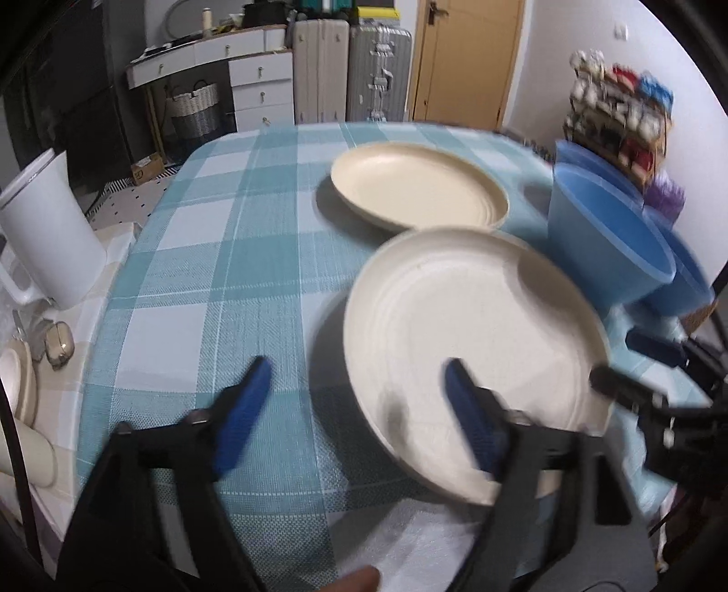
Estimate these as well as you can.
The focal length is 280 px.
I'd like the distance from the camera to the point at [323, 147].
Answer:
0.433m
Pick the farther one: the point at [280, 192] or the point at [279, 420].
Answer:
The point at [280, 192]
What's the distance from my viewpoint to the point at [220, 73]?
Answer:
1.383m
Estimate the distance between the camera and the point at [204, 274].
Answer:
0.235m
